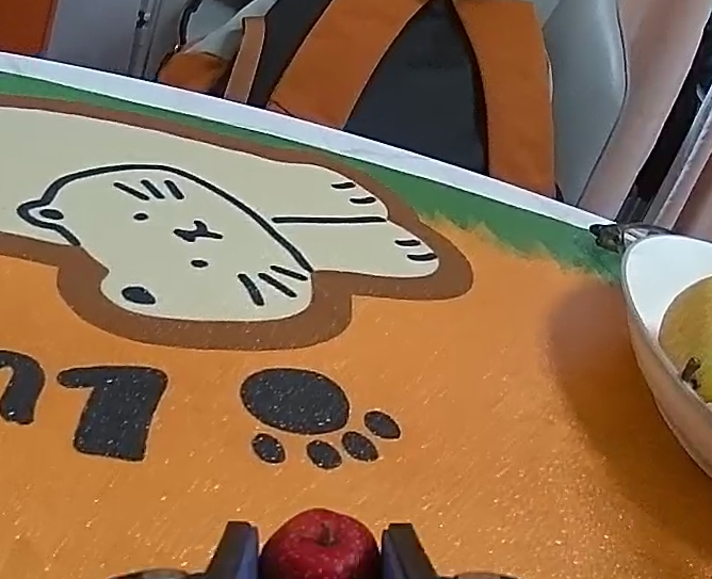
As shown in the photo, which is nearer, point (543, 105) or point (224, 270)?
point (224, 270)

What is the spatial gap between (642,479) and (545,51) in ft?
1.675

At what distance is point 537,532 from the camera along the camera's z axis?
0.809 ft

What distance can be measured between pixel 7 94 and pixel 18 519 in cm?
27.4

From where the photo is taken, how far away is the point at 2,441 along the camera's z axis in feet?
0.686

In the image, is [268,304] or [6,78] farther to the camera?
[6,78]

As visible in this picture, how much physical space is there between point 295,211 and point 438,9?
16.87 inches

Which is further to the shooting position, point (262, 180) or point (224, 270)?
point (262, 180)

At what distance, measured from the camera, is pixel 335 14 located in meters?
0.680

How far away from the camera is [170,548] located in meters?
0.200

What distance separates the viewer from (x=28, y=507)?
195 mm

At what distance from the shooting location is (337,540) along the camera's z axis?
0.138 meters

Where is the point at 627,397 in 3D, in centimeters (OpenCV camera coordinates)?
(11.8, 4.5, 33.0)

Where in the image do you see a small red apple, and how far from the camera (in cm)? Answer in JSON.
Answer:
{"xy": [319, 565], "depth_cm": 13.5}

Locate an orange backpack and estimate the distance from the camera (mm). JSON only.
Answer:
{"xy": [385, 48], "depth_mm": 679}

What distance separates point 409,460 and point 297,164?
20.1 centimetres

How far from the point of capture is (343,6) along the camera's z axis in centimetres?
68.6

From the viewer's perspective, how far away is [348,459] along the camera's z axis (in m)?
0.249

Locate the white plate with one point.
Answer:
(650, 325)

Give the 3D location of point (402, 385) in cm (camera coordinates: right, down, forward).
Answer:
(1.7, 3.5, 28.8)
